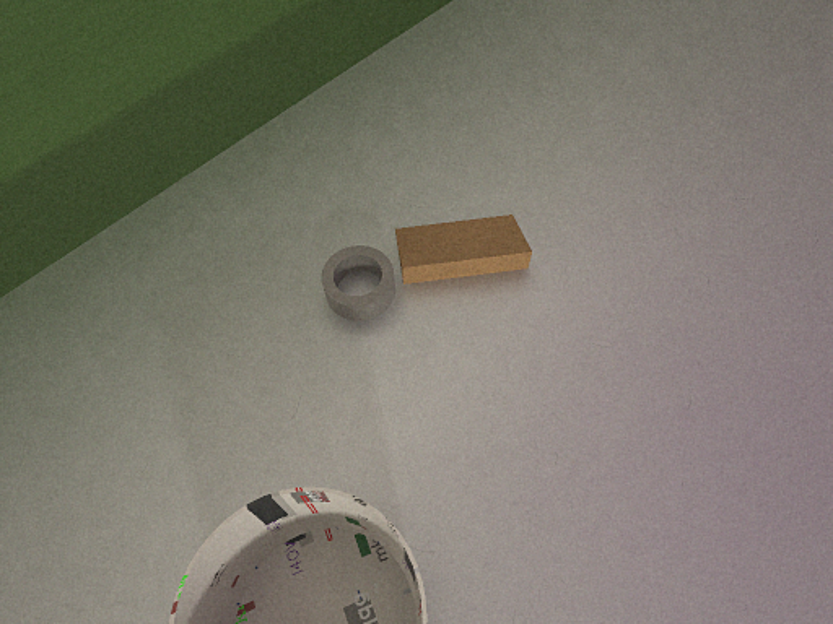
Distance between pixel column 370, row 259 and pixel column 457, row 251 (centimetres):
5.9
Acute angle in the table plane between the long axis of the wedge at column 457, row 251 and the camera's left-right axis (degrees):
8
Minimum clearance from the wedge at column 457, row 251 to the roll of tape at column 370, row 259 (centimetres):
0.6
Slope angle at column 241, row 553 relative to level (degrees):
87
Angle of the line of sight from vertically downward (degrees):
30
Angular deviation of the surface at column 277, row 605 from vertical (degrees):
90
